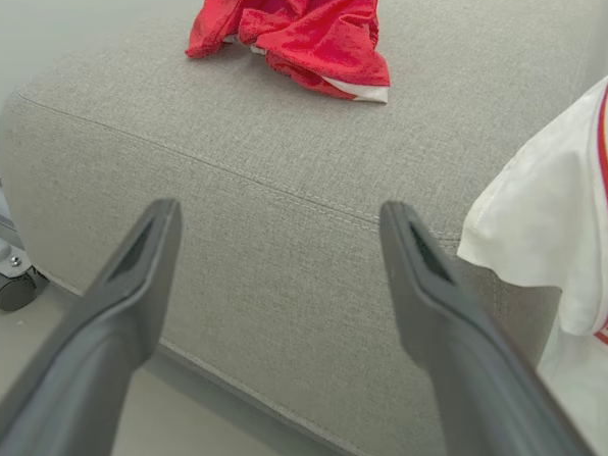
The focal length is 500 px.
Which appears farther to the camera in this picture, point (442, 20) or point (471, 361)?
point (442, 20)

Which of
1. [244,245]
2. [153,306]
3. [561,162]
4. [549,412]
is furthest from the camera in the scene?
[244,245]

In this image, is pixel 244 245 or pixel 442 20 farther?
pixel 442 20

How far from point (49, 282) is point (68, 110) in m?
0.36

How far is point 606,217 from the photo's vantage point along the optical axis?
0.699 ft

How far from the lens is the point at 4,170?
50.2 centimetres

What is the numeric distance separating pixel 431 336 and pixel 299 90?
357 millimetres

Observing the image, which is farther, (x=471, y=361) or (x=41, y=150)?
(x=41, y=150)

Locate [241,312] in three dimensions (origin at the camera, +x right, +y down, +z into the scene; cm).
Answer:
(-4.9, 6.6, 39.8)

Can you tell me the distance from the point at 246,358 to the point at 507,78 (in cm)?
33.9

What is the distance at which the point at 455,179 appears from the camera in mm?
345

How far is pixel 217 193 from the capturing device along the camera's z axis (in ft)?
1.22

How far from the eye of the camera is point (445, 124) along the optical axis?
38.0 centimetres

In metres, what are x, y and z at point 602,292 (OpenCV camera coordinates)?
(0.127, 0.027, 0.223)

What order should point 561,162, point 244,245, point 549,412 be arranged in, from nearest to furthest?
point 549,412, point 561,162, point 244,245

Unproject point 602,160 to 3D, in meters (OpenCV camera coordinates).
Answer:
(0.123, -0.028, 0.212)

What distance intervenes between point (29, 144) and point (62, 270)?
5.79 inches

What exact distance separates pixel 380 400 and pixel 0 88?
71.0 cm

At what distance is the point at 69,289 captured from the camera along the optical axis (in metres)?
0.55

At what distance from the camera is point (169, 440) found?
547mm

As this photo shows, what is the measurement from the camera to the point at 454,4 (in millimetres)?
585

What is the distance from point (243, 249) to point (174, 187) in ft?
0.25

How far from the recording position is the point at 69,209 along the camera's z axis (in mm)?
457
